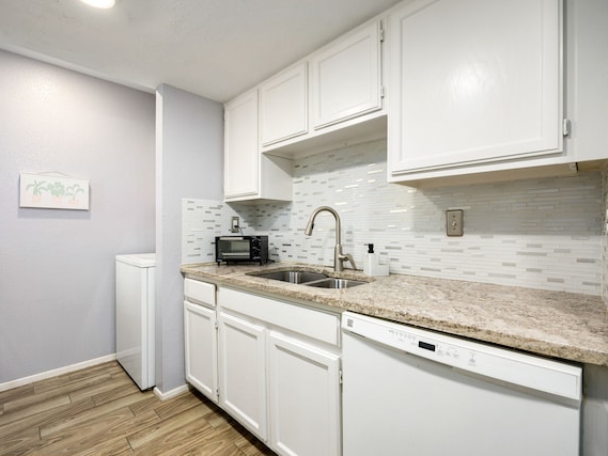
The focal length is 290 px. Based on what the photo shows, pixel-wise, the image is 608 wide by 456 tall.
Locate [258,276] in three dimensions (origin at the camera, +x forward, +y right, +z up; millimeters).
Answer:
(1795, -285, -295)

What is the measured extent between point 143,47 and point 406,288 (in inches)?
71.7

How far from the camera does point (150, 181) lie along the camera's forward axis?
2.67 meters

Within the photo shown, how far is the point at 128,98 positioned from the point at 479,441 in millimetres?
3159

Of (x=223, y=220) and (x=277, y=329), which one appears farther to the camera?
(x=223, y=220)

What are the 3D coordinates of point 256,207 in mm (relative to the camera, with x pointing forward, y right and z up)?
(2514, -408, 173)

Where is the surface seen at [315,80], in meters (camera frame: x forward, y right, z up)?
(1.61, 0.06, 0.80)

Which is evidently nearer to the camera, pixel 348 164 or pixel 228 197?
pixel 348 164

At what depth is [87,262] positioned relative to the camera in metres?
2.33

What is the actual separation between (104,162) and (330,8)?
2.15 meters

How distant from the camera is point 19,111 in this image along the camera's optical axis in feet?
6.73

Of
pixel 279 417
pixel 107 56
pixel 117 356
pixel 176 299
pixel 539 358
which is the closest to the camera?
pixel 539 358

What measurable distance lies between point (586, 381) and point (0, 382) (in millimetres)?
3101

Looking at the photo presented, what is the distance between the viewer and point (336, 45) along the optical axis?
4.94 feet

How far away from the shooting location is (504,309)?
0.92 m

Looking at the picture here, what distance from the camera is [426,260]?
1.51 m

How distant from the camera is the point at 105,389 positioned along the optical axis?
203 centimetres

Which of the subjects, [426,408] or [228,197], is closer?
[426,408]

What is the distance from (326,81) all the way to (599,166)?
1.18 meters

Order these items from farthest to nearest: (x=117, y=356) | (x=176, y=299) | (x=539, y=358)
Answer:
(x=117, y=356)
(x=176, y=299)
(x=539, y=358)

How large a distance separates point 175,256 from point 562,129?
2.07 metres

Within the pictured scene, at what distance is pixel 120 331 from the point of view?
91.7 inches

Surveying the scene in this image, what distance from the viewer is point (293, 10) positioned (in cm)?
133
